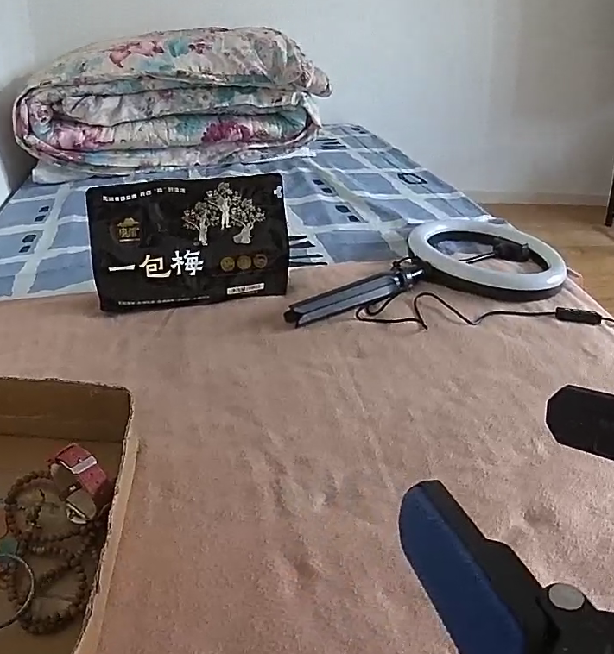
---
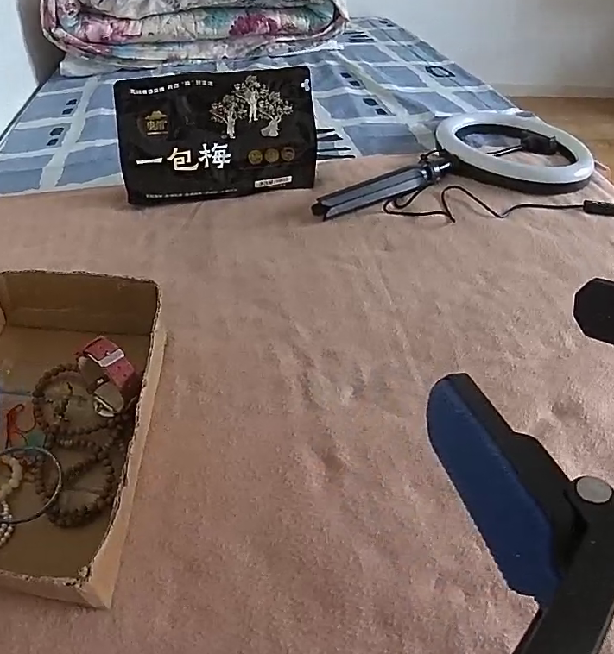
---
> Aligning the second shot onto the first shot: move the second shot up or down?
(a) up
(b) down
(b) down
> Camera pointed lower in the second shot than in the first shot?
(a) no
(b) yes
(b) yes
